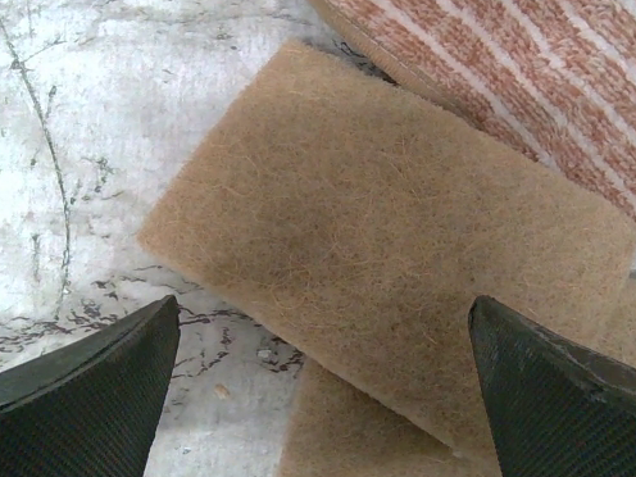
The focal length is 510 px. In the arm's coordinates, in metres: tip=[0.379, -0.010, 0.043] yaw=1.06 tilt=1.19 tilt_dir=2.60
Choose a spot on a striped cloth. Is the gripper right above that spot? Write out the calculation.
Striped cloth: at (590, 54)
Going straight down, the gripper lands at: (312, 321)
Error right in the picture ~ 0.094 m
Error up in the picture ~ 0.088 m
Picture right, in the arm's axes = (cos(yaw), sin(yaw)) = (cos(1.06), sin(1.06)) = (0.489, 0.872)
Picture up, in the arm's axes = (-sin(yaw), cos(yaw)) = (-0.872, 0.489)
Move = error right * picture right + error up * picture up = 0.094 * (0.489, 0.872) + 0.088 * (-0.872, 0.489) = (-0.031, 0.125) m
Target = tip + move = (0.379, -0.010) + (-0.031, 0.125) = (0.348, 0.115) m
Length of the move = sqrt((-0.031)**2 + 0.125**2) = 0.129 m
Lined up (within 0.02 m)? 0.129 >= 0.02, so no
